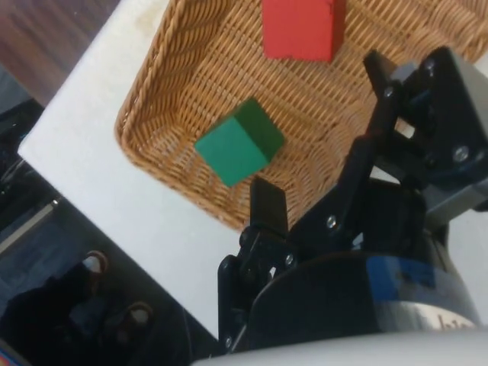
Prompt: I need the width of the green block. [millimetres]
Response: 65

